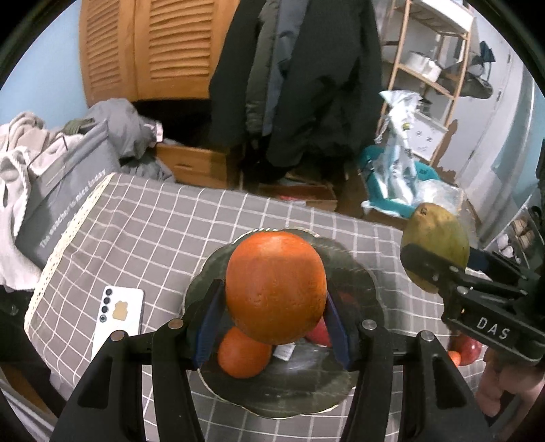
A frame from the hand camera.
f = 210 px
[request] How far off is the dark green plate @ column 323, row 384 from the grey checked tablecloth @ column 153, row 218? Answer in cm.
[reply] about 37.1 centimetres
[request] Is the grey checked tablecloth @ column 153, row 218 nearer the camera than the red fruit @ column 318, row 335, or is it the reverse?
[reply] the red fruit
[request] Which is nearer to us in this shot, the dark green plate @ column 323, row 384 or the point at column 149, row 91?
[reply] the dark green plate @ column 323, row 384
[request] If I drew a straight line from the point at column 234, row 116 to the white phone @ column 118, row 316, how long would it be? Answer in cm.
[reply] about 52.6 centimetres
[request] Depth check: is the point at column 320, row 207 in front of the white phone @ column 118, row 316 from the camera's point of view?
[reply] no
[request] how far between the point at column 102, row 290 and the red fruit @ column 318, row 335
Answer in cm.
[reply] about 31.8 centimetres
[request] In terms of distance to the camera, which is greater: the point at column 225, row 391 or the point at column 234, row 116?
[reply] the point at column 234, row 116
[request] How far away from the viewer does the point at column 302, row 134 sit? Answer in cm.
[reply] about 48.7 centimetres
